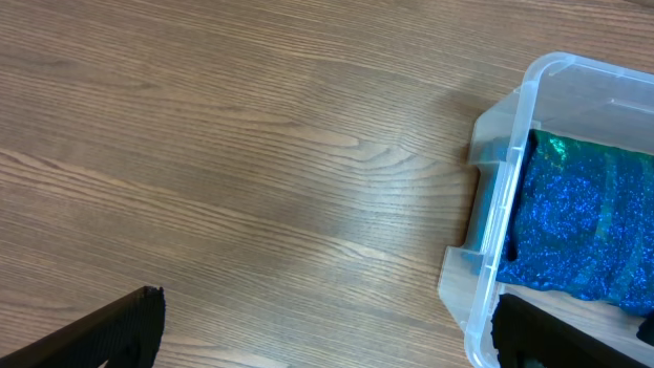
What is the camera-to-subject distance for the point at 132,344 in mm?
82

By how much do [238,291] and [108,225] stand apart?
17.9cm

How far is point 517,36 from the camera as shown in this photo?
42.2cm

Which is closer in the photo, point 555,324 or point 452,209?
point 555,324

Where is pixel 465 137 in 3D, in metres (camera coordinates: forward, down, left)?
(0.418, -0.057, -0.170)

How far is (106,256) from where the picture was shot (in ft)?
1.357

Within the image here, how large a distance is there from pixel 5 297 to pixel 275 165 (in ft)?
1.204

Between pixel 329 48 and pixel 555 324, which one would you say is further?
pixel 329 48

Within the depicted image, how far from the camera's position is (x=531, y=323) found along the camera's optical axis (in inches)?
3.00

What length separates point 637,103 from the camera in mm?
308

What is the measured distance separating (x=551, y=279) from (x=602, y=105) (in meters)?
0.182

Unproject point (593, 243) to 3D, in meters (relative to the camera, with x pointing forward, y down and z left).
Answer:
(0.340, 0.060, -0.269)

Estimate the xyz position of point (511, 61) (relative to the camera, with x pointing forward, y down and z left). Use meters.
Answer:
(0.421, -0.153, -0.229)

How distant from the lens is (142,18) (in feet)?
1.385

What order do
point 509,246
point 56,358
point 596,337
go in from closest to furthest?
point 56,358
point 509,246
point 596,337

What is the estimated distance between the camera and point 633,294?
34.7 cm

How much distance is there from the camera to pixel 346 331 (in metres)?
0.410

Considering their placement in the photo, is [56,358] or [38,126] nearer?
[56,358]

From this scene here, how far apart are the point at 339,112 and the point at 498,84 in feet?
0.655

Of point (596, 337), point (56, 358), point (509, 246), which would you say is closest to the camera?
point (56, 358)

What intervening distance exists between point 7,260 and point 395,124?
0.503 meters

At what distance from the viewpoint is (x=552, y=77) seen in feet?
0.980

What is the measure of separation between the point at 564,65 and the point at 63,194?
55.1cm
